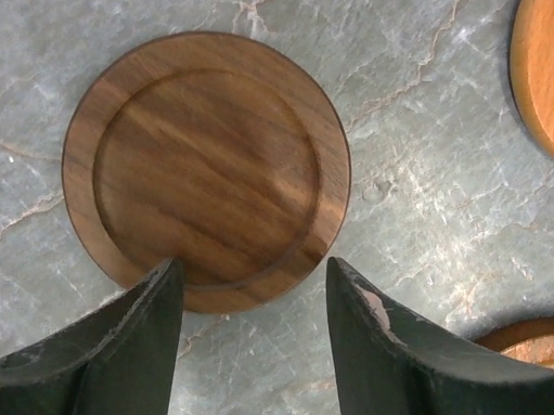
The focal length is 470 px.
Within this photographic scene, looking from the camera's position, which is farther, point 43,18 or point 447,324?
point 447,324

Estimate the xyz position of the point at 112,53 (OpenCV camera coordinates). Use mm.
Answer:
(-50, -46, 139)

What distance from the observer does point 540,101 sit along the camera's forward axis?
0.147 meters

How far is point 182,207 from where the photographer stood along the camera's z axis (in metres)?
0.147

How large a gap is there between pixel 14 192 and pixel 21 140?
0.017 meters

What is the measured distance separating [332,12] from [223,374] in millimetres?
128

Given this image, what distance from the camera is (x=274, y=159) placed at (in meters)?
0.146

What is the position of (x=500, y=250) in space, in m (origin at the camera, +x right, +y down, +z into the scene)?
(0.078, 0.015, 0.166)

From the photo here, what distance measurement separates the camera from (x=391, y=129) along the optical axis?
0.152m

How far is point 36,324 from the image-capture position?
0.159 metres

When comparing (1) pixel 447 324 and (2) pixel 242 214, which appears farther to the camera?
(1) pixel 447 324

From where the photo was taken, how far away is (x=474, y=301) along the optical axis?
17.1 centimetres

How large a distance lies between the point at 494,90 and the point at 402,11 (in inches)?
1.55

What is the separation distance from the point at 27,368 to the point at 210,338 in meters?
0.103

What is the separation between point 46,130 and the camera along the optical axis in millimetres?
143

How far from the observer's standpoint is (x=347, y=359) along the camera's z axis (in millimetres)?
113

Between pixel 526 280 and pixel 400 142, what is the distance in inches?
2.75

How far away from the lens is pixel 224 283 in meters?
0.154

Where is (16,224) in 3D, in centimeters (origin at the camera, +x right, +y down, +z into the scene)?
(-8.5, 0.6, 15.0)

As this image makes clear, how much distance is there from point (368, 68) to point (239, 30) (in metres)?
0.041
